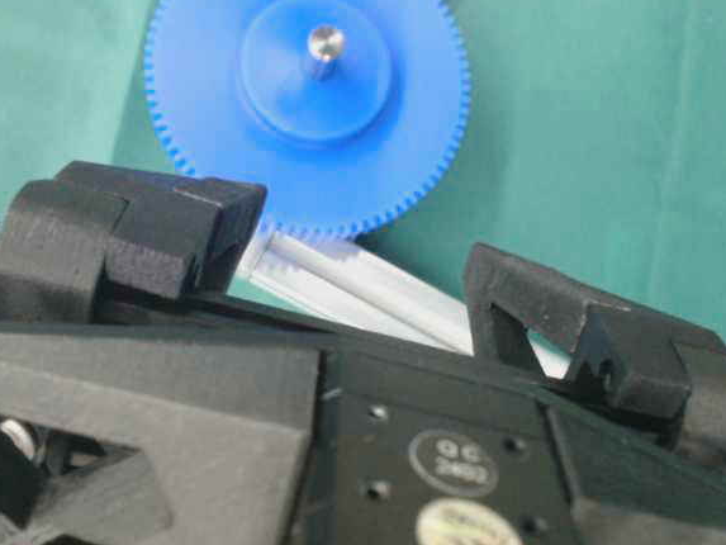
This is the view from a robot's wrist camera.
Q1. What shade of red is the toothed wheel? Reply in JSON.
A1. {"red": false, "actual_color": "blue"}

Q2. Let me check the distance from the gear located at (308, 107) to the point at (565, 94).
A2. 13.2 cm.

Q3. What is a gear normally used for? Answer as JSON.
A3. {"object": "gear", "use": "transmitting rotation and torque between machine parts"}

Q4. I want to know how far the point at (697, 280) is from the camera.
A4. 34.6 cm.

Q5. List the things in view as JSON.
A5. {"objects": ["blue gear with a metal shaft", "white or silvery bar", "black gripper", "round QC sticker", "green surface"]}

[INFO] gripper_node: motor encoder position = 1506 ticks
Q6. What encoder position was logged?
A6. 1506 ticks

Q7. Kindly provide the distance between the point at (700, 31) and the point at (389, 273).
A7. 18.3 cm.

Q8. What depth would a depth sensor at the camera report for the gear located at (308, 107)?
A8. 28.0 cm.

